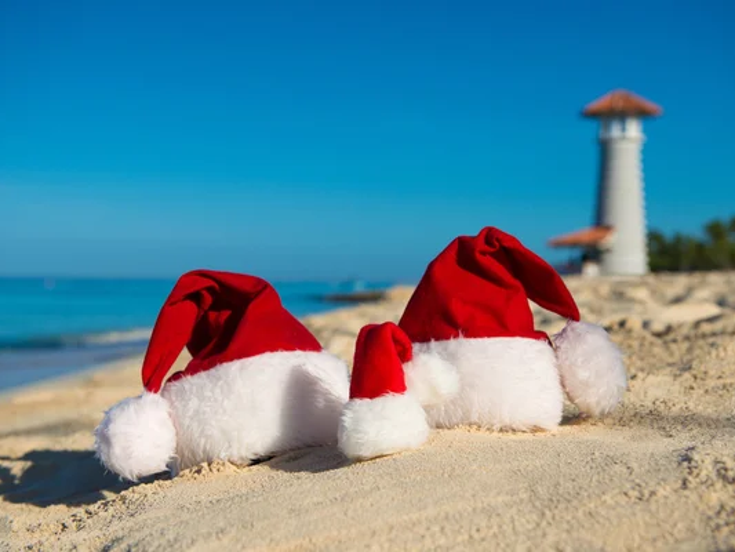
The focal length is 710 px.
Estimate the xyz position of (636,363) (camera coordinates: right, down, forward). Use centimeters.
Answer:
(144, 47, 379)

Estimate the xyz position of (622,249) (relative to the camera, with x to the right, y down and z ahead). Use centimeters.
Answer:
(851, -90, 2368)

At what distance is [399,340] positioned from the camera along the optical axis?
7.29 ft

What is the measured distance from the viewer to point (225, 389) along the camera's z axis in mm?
2404

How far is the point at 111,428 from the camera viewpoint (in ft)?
7.72

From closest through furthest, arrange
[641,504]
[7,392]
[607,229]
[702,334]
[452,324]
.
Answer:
[641,504] → [452,324] → [702,334] → [7,392] → [607,229]

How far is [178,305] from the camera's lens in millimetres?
2599

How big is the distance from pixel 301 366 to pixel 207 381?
323 millimetres

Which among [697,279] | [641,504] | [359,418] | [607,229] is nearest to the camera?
[641,504]

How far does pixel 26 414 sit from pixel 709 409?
4.31 meters

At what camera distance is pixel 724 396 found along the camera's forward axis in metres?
2.83

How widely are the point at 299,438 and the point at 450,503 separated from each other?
88cm

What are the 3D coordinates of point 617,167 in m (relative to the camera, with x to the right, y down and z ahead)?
(8.32, -3.61, 23.66)

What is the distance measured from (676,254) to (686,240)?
1.11 meters

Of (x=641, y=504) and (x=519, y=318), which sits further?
(x=519, y=318)

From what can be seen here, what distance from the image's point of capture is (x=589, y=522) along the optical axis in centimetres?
149

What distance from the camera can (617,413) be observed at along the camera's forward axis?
2752 mm

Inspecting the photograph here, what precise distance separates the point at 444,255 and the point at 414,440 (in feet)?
2.58

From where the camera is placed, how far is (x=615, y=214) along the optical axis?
2377cm

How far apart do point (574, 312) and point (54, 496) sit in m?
2.29

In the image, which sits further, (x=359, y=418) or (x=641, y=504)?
(x=359, y=418)

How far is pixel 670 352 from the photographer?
399cm

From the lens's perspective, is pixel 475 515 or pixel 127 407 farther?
pixel 127 407
